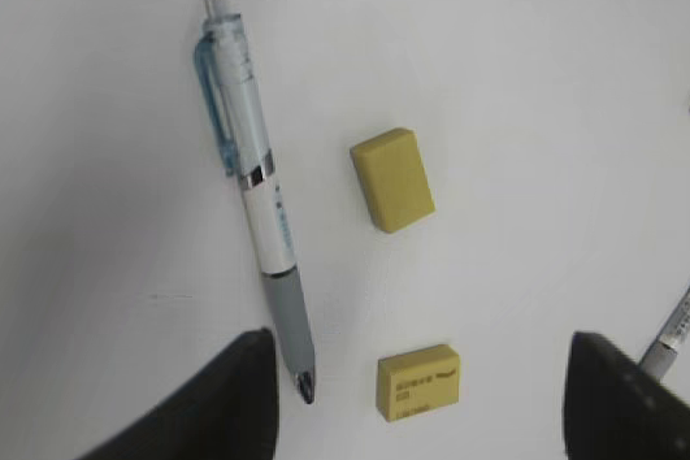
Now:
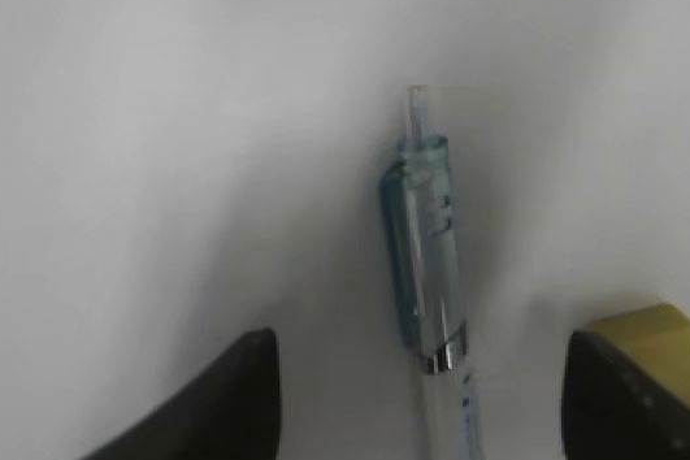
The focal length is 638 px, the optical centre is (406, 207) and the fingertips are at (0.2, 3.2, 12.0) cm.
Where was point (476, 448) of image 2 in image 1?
[289, 238]
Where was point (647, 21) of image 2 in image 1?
out of view
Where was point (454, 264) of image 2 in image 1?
[258, 106]
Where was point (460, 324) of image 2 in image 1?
[267, 151]
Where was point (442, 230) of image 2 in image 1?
[245, 80]
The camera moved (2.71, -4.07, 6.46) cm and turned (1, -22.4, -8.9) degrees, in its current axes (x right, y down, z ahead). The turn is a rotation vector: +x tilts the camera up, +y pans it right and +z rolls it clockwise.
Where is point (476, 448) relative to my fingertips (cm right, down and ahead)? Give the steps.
In image 1: (289, 238)
Lens distortion: small
Without the rotation = (289, 238) rotated by (-1, 22.4, 8.9) degrees = (536, 250)
Parallax in y = 250 - 448 = -198 px
Pixels from centre = 250 - 207 = 43 px
Depth = (focal length · move down - pixels from centre · move ahead) / parallax = (638 · (-4.07) - 43 · 6.46) / (-198) = (-2596.66 - 277.78) / (-198) = -2874.44 / (-198) = 14.5 cm
Right of the camera = (x - centre x) · depth / focal length = (476 - 406) · 14.5 / 638 = 1.6 cm
Down from the camera = (y - centre y) · depth / focal length = (448 - 207) · 14.5 / 638 = 5.5 cm
Offset = (right, down, depth) - fingertips = (1.6, 5.5, 14.5) - (0.2, 3.2, 12.0) = (1.4, 2.3, 2.5) cm
Would the fingertips close on that exact spot? no
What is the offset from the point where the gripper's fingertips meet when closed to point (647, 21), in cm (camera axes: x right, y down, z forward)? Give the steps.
In image 1: out of view, so can't triangulate
Estimated depth ≈ 13.1 cm
Right of the camera = (x - centre x) · depth / focal length = (647 - 406) · 13.1 / 638 = 4.9 cm
Down from the camera = (y - centre y) · depth / focal length = (21 - 207) · 13.1 / 638 = -3.8 cm
Offset = (right, down, depth) - fingertips = (4.9, -3.8, 13.1) - (0.2, 3.2, 12.0) = (4.7, -7.0, 1.1) cm
Would the fingertips close on that exact spot? no
